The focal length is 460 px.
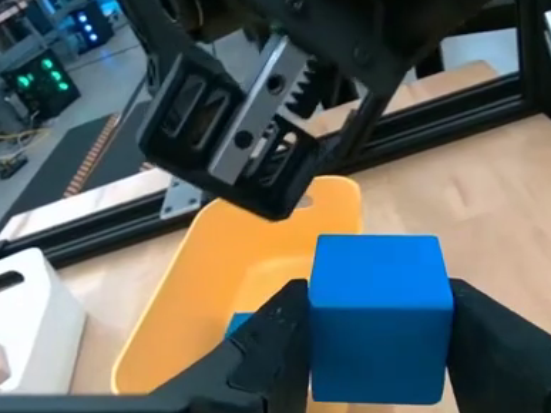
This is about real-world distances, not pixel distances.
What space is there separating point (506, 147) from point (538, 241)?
136 millimetres

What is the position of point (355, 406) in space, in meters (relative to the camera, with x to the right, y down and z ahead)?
(0.052, 0.132, 0.293)

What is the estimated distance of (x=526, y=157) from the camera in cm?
41.6

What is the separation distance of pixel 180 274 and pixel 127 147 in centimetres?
286.5

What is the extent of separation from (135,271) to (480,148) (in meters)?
0.385

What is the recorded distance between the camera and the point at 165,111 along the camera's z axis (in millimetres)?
150

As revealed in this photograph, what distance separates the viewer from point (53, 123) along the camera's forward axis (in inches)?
159.79

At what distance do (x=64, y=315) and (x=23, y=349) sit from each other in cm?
6.5

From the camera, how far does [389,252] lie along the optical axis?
109 millimetres

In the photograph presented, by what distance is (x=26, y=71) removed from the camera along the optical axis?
414.4cm

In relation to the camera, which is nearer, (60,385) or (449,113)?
(60,385)

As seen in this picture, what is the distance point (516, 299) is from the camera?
306 millimetres

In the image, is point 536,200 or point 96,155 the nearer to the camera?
point 536,200

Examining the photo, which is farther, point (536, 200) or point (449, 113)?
point (449, 113)

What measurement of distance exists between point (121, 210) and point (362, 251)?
0.522 metres

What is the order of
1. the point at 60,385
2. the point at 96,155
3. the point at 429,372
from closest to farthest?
the point at 429,372, the point at 60,385, the point at 96,155

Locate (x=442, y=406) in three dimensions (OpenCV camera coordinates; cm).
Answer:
(10.3, 12.4, 27.0)

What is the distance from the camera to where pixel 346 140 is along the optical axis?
480mm

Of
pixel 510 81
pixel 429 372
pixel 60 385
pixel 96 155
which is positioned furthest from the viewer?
pixel 96 155

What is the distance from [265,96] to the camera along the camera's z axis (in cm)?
14.9

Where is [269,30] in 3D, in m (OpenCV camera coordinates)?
(-0.001, -0.052, 0.141)

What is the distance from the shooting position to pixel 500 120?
466 millimetres

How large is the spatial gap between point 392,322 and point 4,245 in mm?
650
